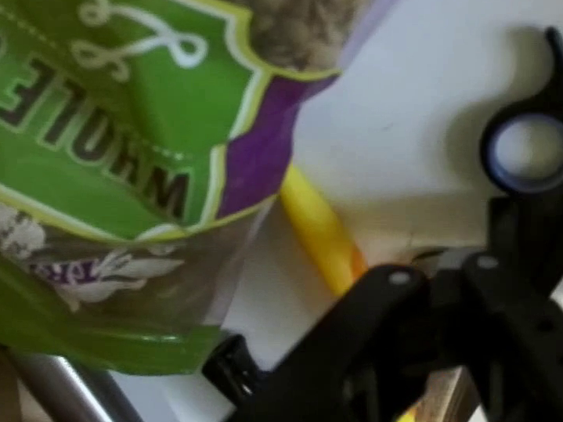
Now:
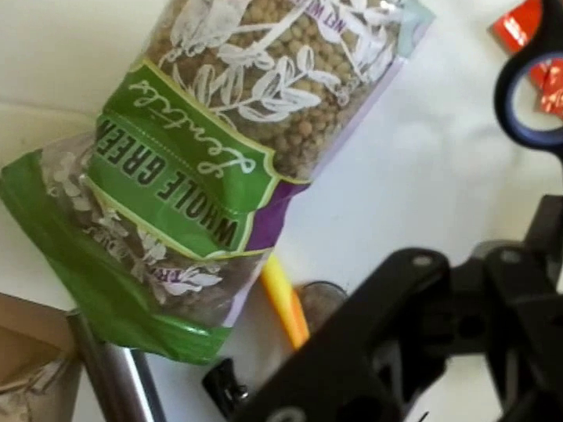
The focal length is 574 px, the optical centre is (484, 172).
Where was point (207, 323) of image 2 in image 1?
[175, 325]
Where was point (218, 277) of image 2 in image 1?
[174, 260]
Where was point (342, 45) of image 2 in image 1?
out of view
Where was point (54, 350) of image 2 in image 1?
out of view
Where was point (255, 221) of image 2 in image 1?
[229, 162]
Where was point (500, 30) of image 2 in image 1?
out of view
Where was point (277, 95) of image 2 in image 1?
out of view
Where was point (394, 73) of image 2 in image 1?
out of view
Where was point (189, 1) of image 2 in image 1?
out of view
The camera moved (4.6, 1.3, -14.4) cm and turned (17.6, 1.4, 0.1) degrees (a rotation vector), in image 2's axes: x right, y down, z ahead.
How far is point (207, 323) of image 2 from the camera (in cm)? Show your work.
In image 1: (175, 325)
Lens distortion: small
Corrected for the turn = (175, 325) rotated by (-17.6, -1.4, -0.1) degrees = (110, 543)
Shift in y = 543 - 323 = 220 px
Pixels from centre = 543 - 172 = 371 px
Depth = (focal length * move down - pixels from centre * move ahead) / shift = (574 * 1.3 - 371 * (-14.4)) / 220 = (746.2 - (-5342.4)) / 220 = 6088.6 / 220 = 27.7 cm
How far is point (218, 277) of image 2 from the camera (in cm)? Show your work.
In image 1: (174, 260)
Lens distortion: small
Corrected for the turn = (174, 260) rotated by (-17.6, -1.4, -0.1) degrees = (122, 459)
Shift in y = 459 - 277 = 182 px
Pixels from centre = 459 - 172 = 287 px
Depth = (focal length * move down - pixels from centre * move ahead) / shift = (574 * 1.3 - 287 * (-14.4)) / 182 = (746.2 - (-4132.8)) / 182 = 4879 / 182 = 26.8 cm
